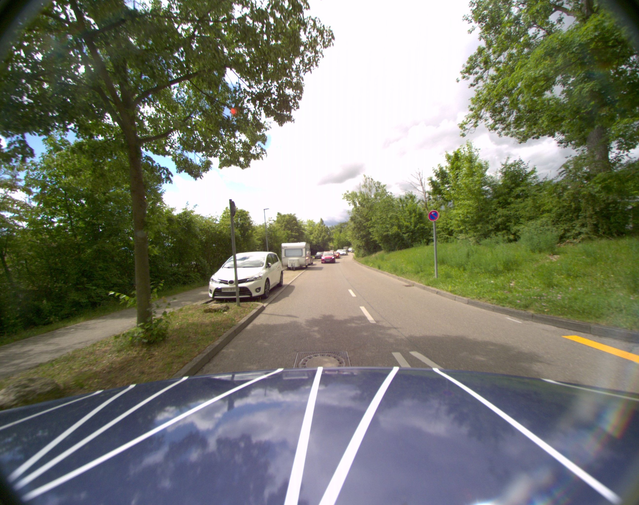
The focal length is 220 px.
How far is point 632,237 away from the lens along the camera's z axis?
8189 millimetres

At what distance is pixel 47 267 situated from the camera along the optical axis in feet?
19.6

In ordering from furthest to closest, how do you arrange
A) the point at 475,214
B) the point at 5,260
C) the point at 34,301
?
1. the point at 475,214
2. the point at 34,301
3. the point at 5,260

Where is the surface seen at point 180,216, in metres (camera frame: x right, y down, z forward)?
(-6.51, -1.77, 10.43)

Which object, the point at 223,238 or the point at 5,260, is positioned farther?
the point at 223,238

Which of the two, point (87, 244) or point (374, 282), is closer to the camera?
point (87, 244)

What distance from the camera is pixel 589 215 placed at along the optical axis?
27.1 feet

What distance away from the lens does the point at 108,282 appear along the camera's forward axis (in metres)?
7.24

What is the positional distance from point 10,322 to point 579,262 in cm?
1532

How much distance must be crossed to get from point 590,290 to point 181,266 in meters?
14.7

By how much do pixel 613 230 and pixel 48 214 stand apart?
60.4ft

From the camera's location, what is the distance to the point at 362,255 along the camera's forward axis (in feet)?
110

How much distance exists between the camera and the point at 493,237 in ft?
40.1

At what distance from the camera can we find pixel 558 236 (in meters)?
9.16

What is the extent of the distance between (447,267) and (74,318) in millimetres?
13890

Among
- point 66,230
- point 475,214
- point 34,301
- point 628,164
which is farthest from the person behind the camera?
point 475,214

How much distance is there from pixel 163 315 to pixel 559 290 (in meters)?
9.00

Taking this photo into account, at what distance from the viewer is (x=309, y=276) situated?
15614 mm

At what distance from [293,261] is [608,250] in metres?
17.0

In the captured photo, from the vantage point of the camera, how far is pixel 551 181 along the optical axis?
1236 cm

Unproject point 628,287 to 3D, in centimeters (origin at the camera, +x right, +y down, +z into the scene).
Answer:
(665, 70, 485)

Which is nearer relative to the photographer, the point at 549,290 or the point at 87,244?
the point at 549,290

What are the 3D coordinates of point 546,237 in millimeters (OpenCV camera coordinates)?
(9050, -695, 8986)
